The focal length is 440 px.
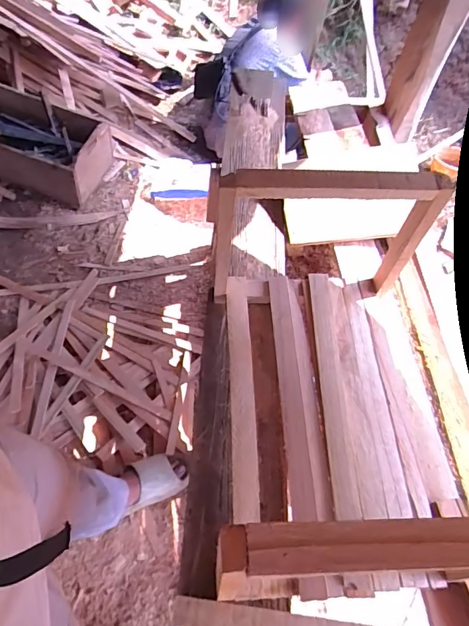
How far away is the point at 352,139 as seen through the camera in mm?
1124

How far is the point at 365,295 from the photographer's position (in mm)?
839

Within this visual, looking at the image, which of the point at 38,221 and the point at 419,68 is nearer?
the point at 419,68

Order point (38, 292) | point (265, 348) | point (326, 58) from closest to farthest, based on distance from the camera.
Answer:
point (265, 348) < point (38, 292) < point (326, 58)

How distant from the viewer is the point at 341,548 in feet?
1.220

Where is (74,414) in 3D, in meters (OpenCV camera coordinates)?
(-0.488, 0.310, 1.348)

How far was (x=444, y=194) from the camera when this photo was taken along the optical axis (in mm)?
626

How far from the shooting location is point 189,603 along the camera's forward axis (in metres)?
0.570

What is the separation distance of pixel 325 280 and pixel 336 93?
67.3 centimetres

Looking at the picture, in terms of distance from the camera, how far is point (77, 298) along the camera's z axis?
5.198 ft

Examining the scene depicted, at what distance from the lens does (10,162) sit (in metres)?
1.687

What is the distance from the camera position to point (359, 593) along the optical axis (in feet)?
1.897

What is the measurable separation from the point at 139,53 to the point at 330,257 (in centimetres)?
155.1

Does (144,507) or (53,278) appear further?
(53,278)

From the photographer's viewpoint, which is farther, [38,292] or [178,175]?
[178,175]

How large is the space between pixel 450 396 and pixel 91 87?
2.092 meters

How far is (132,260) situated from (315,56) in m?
1.477

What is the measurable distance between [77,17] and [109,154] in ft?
2.642

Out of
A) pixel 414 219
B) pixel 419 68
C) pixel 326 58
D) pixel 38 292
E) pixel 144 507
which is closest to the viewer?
pixel 414 219

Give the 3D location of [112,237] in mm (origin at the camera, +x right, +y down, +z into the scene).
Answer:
(-480, -297, 1742)

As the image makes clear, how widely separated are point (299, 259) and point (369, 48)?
1.754 m

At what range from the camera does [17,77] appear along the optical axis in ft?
6.731

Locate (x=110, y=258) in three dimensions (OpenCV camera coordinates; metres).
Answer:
(-0.477, -0.210, 1.694)
